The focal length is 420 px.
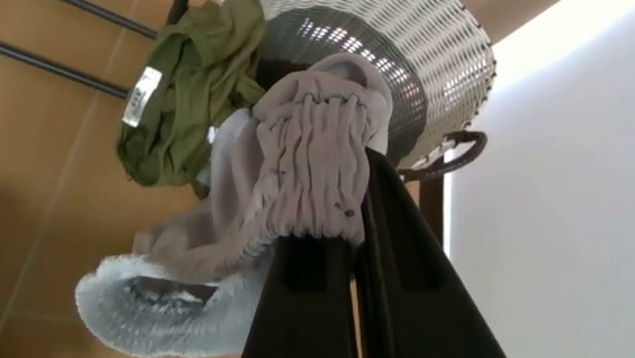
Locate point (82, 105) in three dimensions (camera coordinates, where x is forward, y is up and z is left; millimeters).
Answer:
(734, 130, 412)

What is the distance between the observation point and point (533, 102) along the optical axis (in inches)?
34.13

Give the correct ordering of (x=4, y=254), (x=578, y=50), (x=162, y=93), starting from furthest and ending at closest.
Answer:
(x=578, y=50), (x=4, y=254), (x=162, y=93)

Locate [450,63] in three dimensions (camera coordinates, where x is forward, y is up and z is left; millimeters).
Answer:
(717, 196, -224)

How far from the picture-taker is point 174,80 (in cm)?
39.6

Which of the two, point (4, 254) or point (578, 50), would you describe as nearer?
point (4, 254)

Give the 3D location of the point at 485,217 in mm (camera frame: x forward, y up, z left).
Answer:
(909, -82, -358)

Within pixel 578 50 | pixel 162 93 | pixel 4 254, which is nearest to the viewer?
pixel 162 93

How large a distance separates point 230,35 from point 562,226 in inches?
26.54

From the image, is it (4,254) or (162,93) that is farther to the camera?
(4,254)

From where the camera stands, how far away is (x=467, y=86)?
70.5 centimetres

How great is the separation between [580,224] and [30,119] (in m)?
0.952

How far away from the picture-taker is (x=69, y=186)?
0.699 metres

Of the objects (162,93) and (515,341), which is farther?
(515,341)

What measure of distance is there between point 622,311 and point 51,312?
0.894 metres

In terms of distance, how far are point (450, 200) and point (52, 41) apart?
878mm

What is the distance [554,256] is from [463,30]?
17.17 inches

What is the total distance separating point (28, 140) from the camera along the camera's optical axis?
0.681 metres

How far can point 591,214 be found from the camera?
2.385 feet

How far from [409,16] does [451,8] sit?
2.62 inches

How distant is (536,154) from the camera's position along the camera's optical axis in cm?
83.6

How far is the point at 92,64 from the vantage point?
29.77 inches

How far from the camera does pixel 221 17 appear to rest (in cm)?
40.7
